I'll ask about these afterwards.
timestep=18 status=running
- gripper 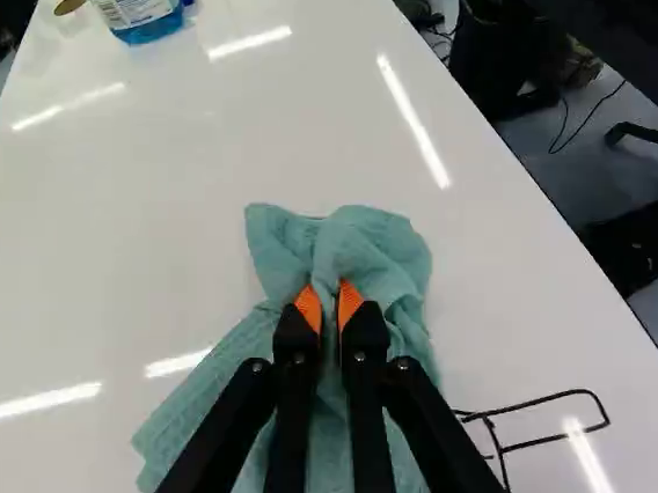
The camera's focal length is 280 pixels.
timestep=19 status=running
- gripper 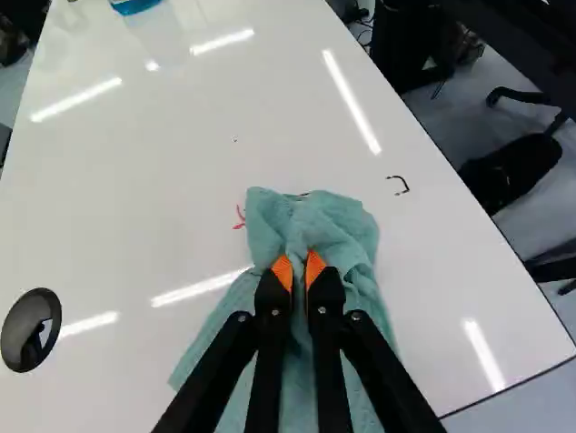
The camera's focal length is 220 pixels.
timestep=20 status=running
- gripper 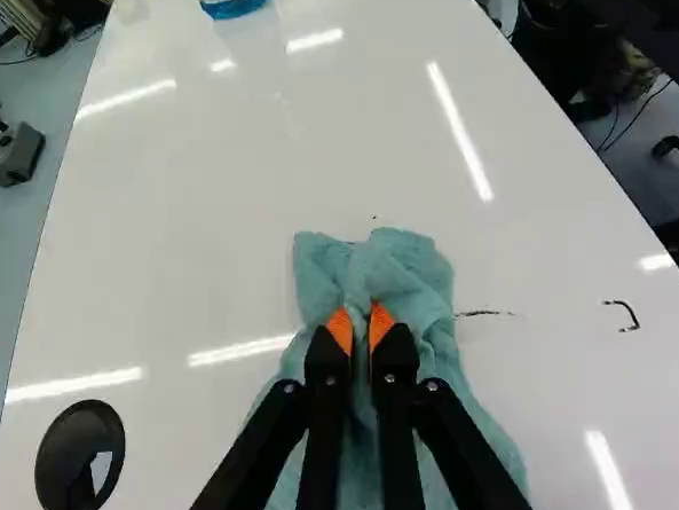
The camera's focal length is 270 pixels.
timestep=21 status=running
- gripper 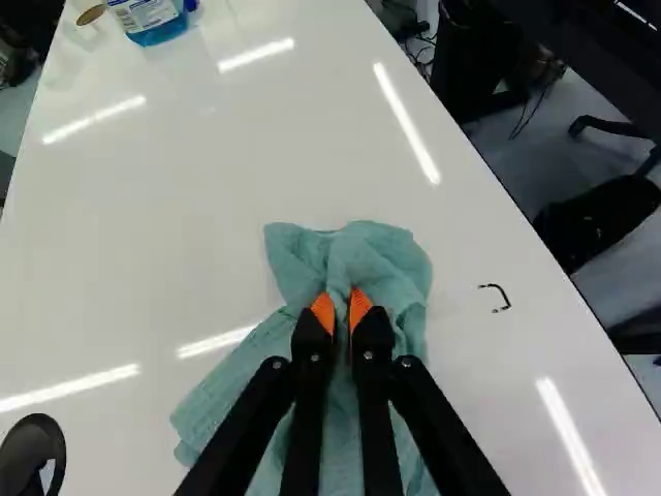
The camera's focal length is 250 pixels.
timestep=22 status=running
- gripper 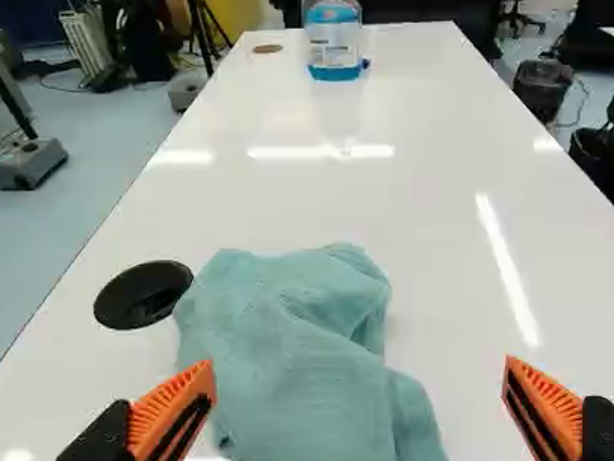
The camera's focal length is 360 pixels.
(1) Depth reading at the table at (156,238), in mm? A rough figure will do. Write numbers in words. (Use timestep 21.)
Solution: two hundred sixty-seven millimetres
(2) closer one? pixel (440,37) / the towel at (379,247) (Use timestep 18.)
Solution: the towel at (379,247)
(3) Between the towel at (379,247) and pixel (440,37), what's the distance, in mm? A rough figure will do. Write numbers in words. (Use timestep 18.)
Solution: one thousand eight hundred thirty-four millimetres
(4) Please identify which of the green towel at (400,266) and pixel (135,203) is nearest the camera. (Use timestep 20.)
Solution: the green towel at (400,266)
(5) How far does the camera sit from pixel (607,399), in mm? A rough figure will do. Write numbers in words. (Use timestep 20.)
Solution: one hundred sixty-four millimetres
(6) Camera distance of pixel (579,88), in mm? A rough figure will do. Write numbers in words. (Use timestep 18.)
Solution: one thousand two hundred forty-five millimetres
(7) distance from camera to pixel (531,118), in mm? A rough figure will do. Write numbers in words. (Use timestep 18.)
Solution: one thousand two hundred fifteen millimetres
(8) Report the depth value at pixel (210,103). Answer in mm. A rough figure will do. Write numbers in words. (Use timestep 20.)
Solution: three hundred seventy-five millimetres
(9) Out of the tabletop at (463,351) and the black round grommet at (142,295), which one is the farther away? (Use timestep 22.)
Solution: the black round grommet
